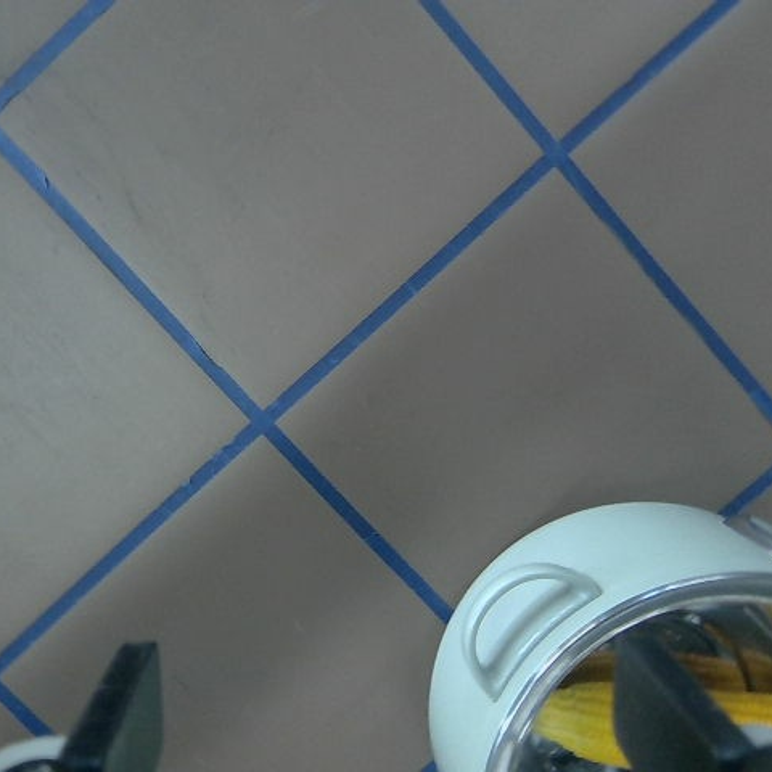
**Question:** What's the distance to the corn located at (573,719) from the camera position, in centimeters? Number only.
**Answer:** 40.7

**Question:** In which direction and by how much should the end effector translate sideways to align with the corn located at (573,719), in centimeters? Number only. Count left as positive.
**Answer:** -12.5

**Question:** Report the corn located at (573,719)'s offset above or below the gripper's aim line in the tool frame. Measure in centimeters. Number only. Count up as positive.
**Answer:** -15.0

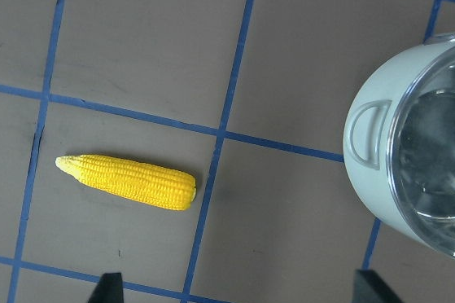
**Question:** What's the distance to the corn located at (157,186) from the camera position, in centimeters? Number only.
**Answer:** 47.1

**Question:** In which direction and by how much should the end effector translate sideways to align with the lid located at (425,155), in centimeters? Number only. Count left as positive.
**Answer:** -26.9

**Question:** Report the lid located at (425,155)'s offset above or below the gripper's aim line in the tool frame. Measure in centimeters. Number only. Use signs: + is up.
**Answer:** +0.9

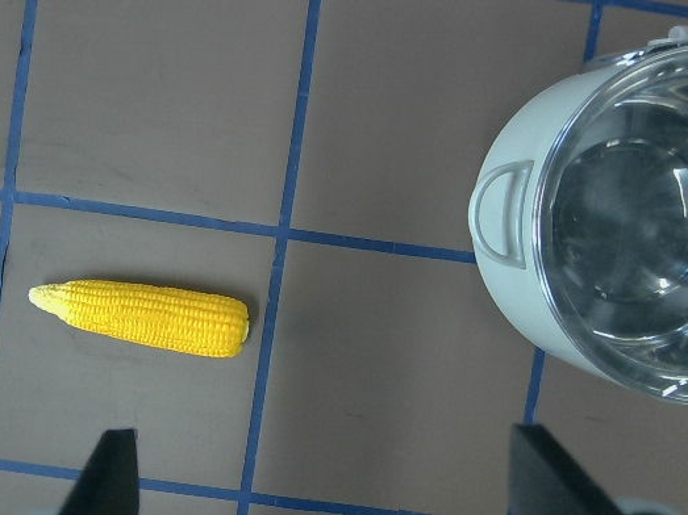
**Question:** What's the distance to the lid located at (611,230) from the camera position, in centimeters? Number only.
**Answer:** 50.0

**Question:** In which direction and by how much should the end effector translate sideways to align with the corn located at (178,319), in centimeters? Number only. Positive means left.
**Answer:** +8.7

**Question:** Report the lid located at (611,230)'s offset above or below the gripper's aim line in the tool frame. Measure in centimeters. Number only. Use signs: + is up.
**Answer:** +1.5

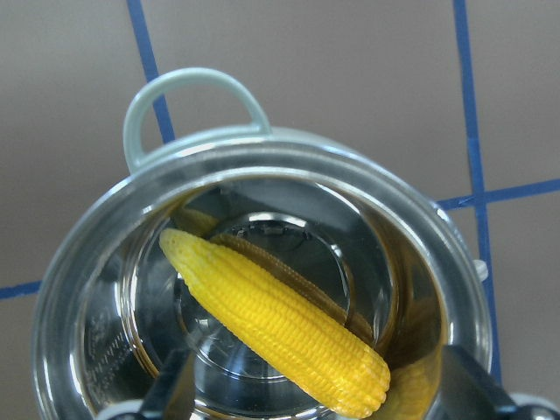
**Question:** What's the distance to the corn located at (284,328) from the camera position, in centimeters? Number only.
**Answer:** 24.9

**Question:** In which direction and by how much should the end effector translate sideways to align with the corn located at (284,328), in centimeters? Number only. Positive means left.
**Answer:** +1.1

